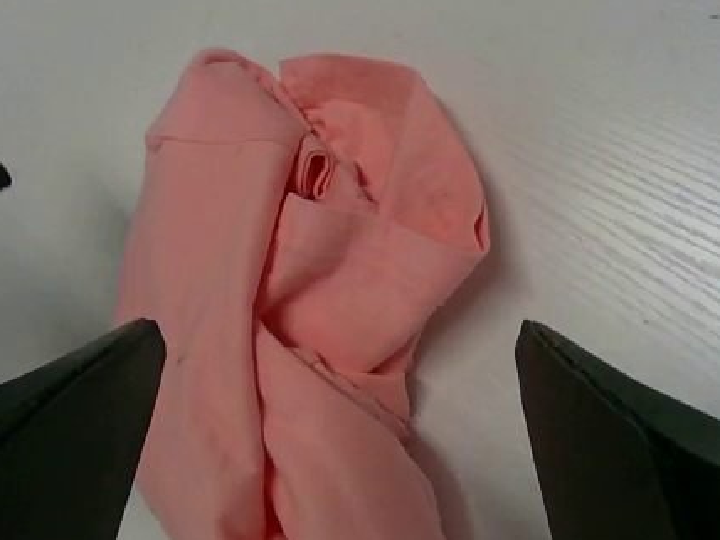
the surface at <142, 291> camera distance: 0.321m
the surface at <52, 103> camera distance: 0.502m
the surface at <389, 518> camera distance: 0.248m
the surface at <677, 177> camera distance: 0.257m
